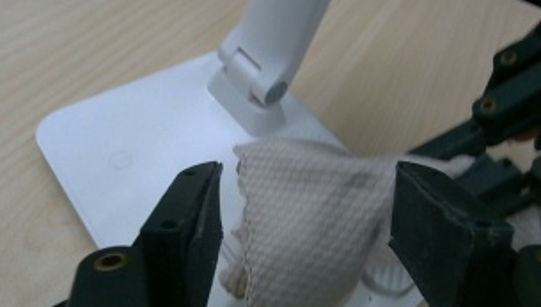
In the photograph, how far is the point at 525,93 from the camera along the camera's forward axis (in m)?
0.128

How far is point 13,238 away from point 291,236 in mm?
120

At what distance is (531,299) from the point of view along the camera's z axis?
0.056 meters

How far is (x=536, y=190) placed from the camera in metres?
0.114

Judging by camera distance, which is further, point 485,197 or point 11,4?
point 11,4

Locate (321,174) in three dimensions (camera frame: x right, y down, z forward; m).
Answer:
(0.015, 0.006, 0.115)

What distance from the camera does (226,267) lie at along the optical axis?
14.4cm

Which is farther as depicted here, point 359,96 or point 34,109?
point 359,96

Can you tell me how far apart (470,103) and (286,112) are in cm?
15.1

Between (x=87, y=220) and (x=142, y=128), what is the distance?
5.3 cm

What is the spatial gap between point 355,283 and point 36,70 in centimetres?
20.8

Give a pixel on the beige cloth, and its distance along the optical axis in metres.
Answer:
(309, 235), 0.118 metres

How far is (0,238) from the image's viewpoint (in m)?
0.157

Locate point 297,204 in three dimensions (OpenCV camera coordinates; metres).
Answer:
(0.008, 0.015, 0.114)

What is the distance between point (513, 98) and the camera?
0.130m

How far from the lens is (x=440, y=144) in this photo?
14.0cm

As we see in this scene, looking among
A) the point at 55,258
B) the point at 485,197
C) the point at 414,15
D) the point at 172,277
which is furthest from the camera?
the point at 414,15

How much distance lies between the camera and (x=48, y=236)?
0.161 meters
